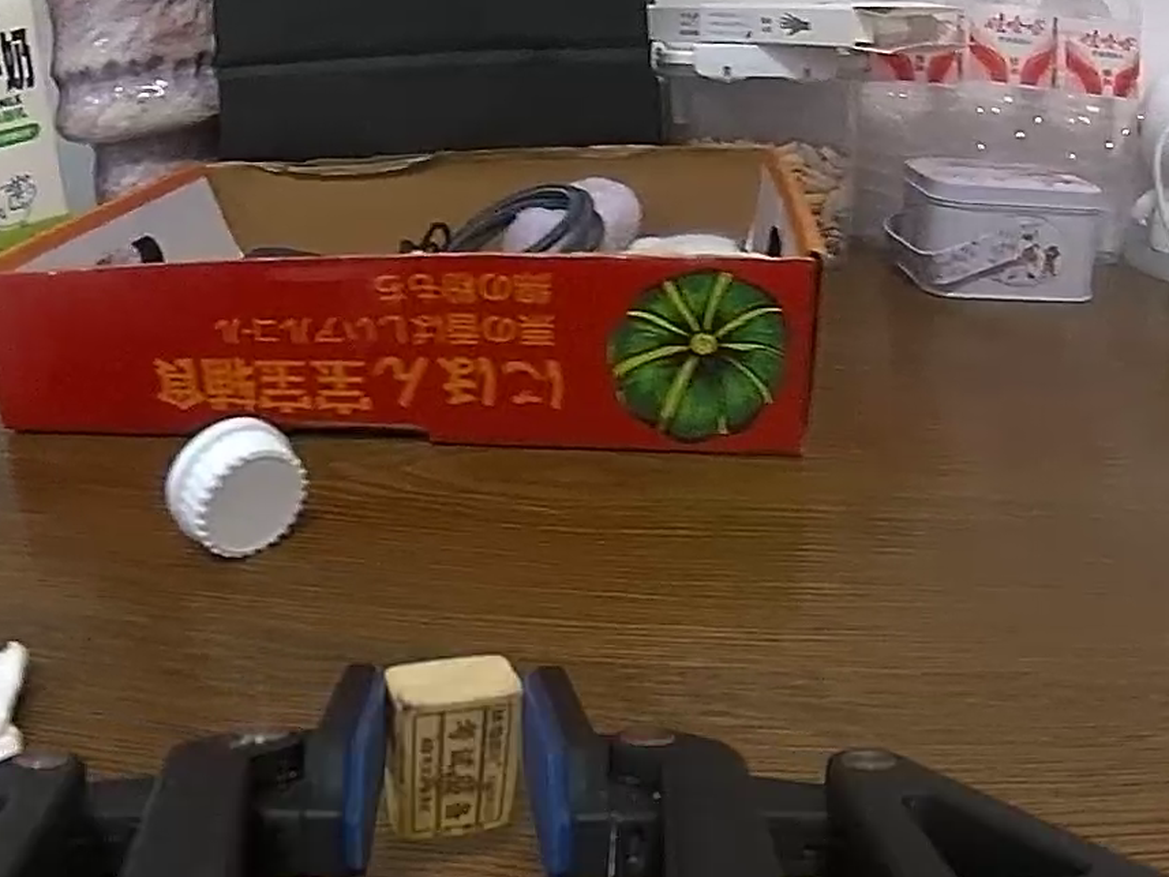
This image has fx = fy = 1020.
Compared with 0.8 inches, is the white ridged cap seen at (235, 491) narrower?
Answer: no
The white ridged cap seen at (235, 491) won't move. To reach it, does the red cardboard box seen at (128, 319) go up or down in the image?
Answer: down
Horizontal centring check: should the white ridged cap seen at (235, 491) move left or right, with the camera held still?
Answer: right
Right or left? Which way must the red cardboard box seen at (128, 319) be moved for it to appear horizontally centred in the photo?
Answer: right
